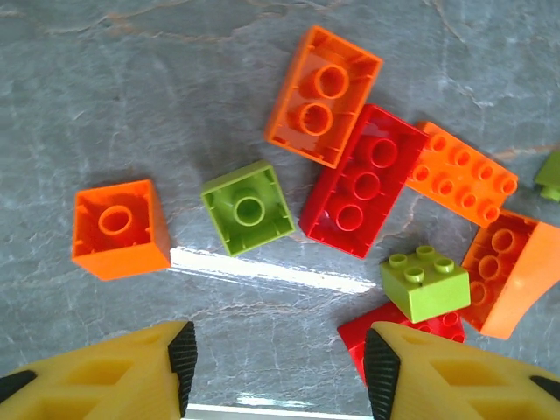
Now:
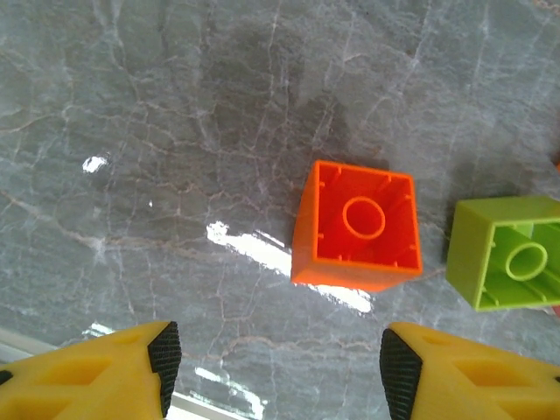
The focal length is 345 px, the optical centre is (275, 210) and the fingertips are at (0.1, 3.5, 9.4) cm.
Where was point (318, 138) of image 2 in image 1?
[84, 175]
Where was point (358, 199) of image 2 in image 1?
[111, 208]
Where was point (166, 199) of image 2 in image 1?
out of view
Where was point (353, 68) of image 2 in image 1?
[82, 122]
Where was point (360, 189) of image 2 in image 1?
[112, 201]
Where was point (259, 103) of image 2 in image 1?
[30, 166]
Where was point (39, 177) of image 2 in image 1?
out of view
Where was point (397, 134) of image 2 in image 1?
[139, 153]
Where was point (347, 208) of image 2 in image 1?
[103, 217]
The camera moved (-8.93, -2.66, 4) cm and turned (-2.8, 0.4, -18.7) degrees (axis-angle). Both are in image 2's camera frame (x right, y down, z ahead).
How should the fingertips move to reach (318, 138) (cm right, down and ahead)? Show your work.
In image 1: (84, 175)
Lens distortion: small
Corrected for the turn = (84, 175) rotated by (2.8, -0.4, 18.7) degrees = (103, 97)
Disparity in x = 103 - 318 = -215 px
Pixels from centre = 103 - 275 = -172 px
Depth = (focal length * move right - pixels from centre * move ahead) / disparity = (345 * (-8.93) - (-172) * 4) / (-215) = (-3080.85 - (-688)) / (-215) = -2392.85 / (-215) = 11.1 cm
Right of the camera = (x - centre x) * depth / focal length = (318 - 275) * 11.1 / 345 = 1.4 cm
Down from the camera = (y - centre y) * depth / focal length = (138 - 210) * 11.1 / 345 = -2.3 cm
Offset = (right, down, depth) - fingertips = (1.4, -2.3, 11.1) - (0.1, 3.5, 9.4) = (1.3, -5.8, 1.7) cm
Between the fingers? no
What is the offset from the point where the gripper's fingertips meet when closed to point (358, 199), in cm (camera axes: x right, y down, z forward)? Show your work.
In image 1: (111, 208)
Lens distortion: small
Corrected for the turn = (111, 208) rotated by (2.8, -0.4, 18.7) degrees = (119, 138)
Disparity in x = 119 - 358 = -239 px
Pixels from centre = 119 - 275 = -156 px
Depth = (focal length * move right - pixels from centre * move ahead) / disparity = (345 * (-8.93) - (-156) * 4) / (-239) = (-3080.85 - (-624)) / (-239) = -2456.85 / (-239) = 10.3 cm
Right of the camera = (x - centre x) * depth / focal length = (358 - 275) * 10.3 / 345 = 2.5 cm
Down from the camera = (y - centre y) * depth / focal length = (199 - 210) * 10.3 / 345 = -0.3 cm
Offset = (right, down, depth) - fingertips = (2.5, -0.3, 10.3) - (0.1, 3.5, 9.4) = (2.4, -3.8, 0.9) cm
Between the fingers? no
